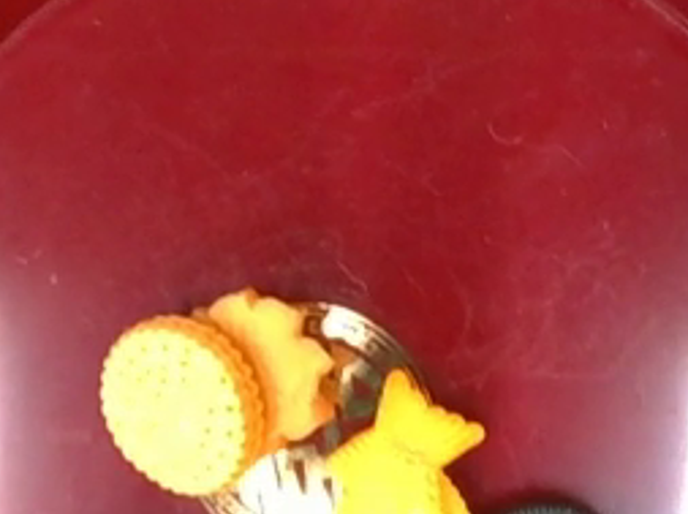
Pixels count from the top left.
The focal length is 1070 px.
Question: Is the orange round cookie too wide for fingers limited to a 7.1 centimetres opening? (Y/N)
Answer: N

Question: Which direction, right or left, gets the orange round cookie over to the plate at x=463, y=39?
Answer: right

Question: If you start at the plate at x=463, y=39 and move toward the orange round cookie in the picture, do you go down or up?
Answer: down

